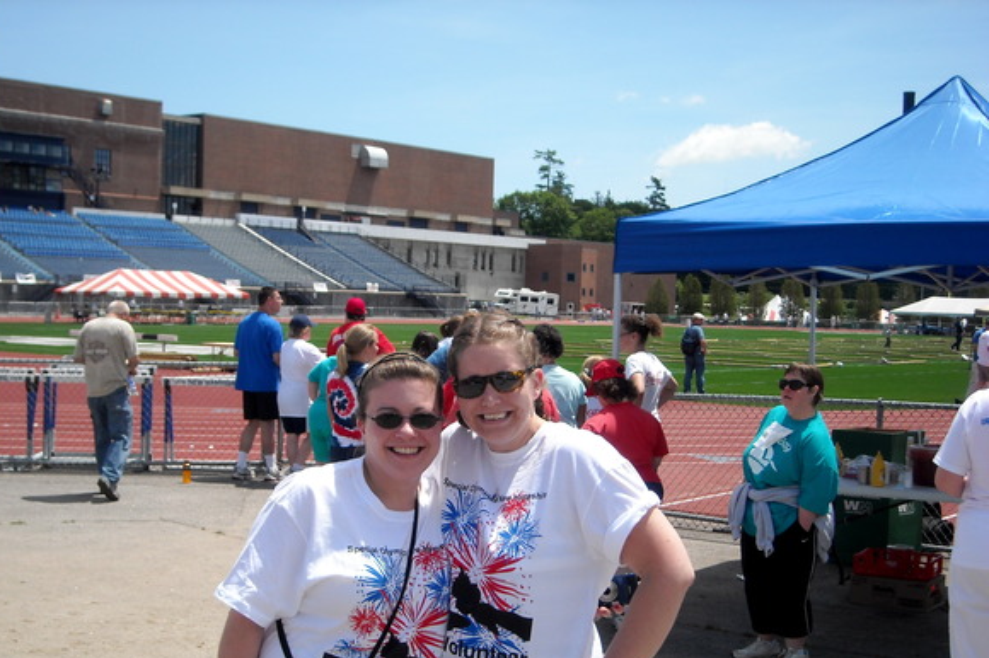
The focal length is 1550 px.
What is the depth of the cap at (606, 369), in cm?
885.0
